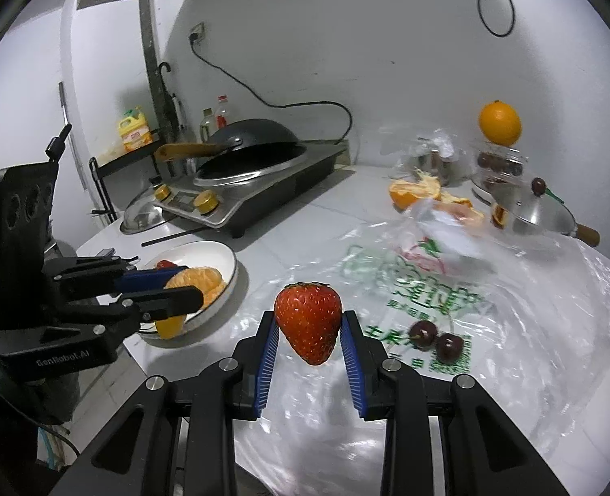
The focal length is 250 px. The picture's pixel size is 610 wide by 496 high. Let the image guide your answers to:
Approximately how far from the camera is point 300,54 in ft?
1.878

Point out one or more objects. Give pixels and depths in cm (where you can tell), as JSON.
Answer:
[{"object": "red strawberry", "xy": [308, 321], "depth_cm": 10.5}, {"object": "metal pot lid", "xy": [535, 218]}, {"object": "clear plastic bag", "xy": [515, 311]}]

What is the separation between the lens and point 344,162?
0.710 metres

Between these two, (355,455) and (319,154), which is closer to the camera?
(355,455)

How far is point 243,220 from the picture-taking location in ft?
1.361

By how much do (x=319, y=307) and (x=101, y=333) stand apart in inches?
4.09

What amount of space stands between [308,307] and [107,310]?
0.340ft

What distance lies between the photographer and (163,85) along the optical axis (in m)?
0.866

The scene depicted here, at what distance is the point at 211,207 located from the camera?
0.371 metres

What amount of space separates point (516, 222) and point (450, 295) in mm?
169

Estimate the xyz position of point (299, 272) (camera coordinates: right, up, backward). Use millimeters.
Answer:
(-7, -32, -327)

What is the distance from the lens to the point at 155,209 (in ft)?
2.008

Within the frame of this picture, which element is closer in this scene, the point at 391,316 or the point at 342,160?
the point at 391,316

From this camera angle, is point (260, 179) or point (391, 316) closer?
point (391, 316)

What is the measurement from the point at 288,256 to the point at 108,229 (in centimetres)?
70.9

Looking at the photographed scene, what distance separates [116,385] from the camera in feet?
2.915

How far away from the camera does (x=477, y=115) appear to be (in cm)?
42.8

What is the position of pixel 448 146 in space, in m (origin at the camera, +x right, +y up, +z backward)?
(0.300, 0.215, -0.429)
